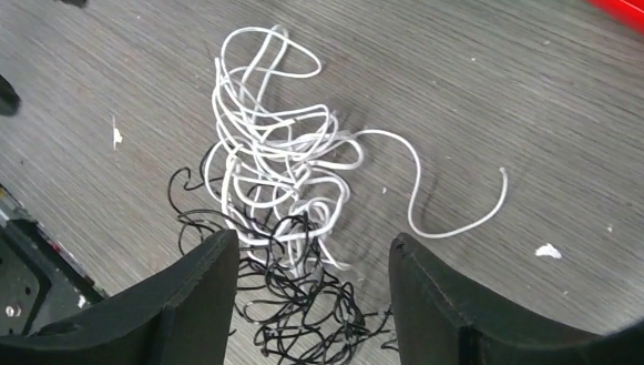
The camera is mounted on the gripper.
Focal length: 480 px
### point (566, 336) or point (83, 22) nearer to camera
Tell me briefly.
Of point (566, 336) and point (83, 22), the shallower in depth is point (566, 336).

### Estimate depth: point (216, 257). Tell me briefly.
The estimated depth of point (216, 257) from the camera is 11.8 centimeters.

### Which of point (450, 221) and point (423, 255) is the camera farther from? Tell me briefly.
Between point (423, 255) and point (450, 221), the one that lies farther from the camera is point (450, 221).

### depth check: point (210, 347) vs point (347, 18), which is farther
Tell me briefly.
From the camera's viewpoint, the farther of point (210, 347) and point (347, 18) is point (347, 18).

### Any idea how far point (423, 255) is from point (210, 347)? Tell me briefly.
The distance from point (423, 255) to point (210, 347) is 5.5 centimeters.

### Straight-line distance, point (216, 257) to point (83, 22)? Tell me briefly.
Between point (216, 257) and point (83, 22), the distance is 30.6 centimeters.

